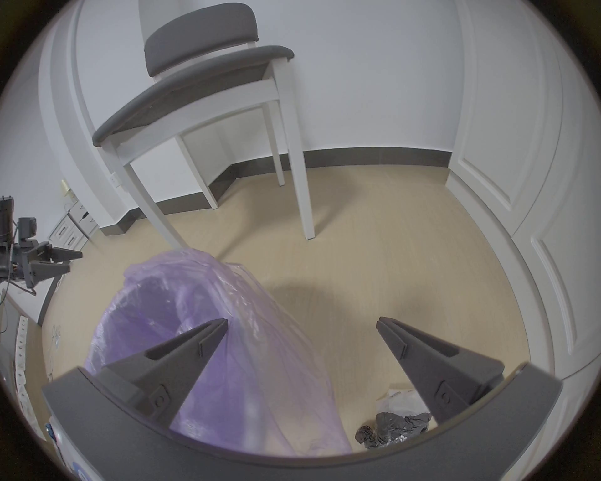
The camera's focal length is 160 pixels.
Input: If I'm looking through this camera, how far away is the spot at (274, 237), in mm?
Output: About 496 mm.
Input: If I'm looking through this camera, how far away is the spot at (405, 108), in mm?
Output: About 510 mm.
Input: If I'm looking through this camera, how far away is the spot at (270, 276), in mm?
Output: About 404 mm.
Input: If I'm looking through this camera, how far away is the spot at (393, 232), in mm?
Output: About 431 mm.
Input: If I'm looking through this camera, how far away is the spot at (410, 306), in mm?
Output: About 289 mm.
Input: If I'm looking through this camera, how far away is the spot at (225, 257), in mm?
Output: About 471 mm.
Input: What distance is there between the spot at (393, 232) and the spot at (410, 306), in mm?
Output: About 220 mm.
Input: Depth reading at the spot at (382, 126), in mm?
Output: About 594 mm.
